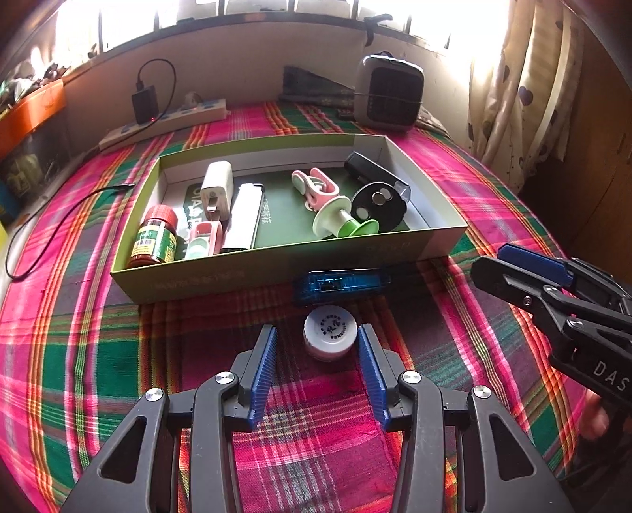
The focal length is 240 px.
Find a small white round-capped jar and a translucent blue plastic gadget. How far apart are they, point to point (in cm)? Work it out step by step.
Small white round-capped jar: at (331, 331), depth: about 11.6 cm
Translucent blue plastic gadget: at (339, 285), depth: about 12.0 cm
Gap in the image plane: about 2.3 cm
Depth gap = 12.0 - 11.6 = 0.4 cm
Total distance = sqrt(gap in the image plane^2 + depth gap^2) = sqrt(2.3^2 + 0.4^2) = 2.3 cm
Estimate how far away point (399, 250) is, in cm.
15.3
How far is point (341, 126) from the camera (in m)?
0.345
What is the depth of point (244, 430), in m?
0.064
